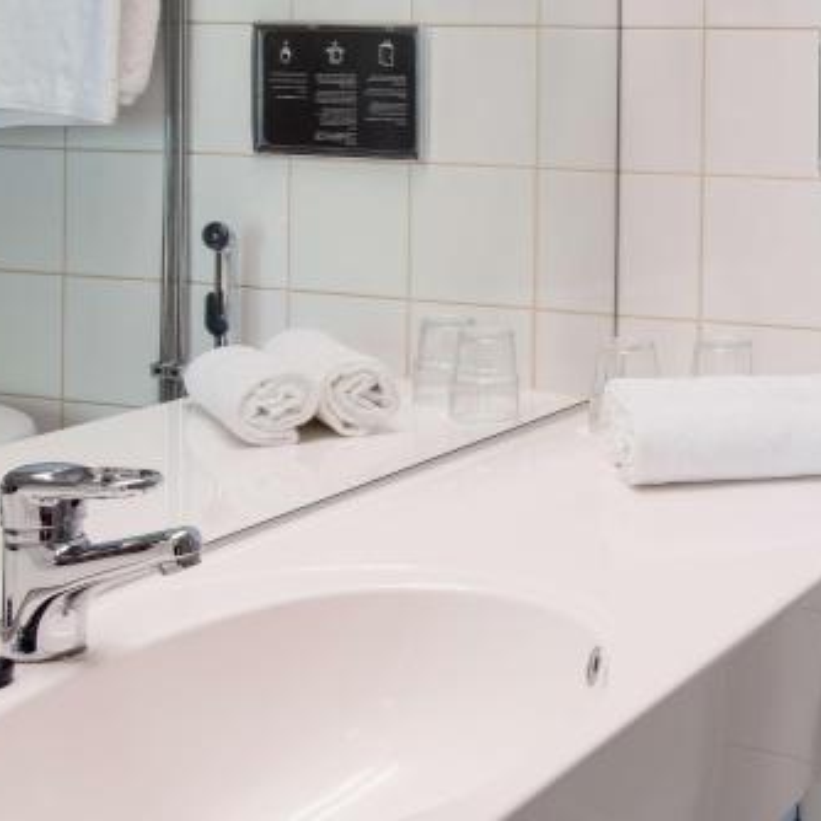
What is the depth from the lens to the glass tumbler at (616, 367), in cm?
211.1
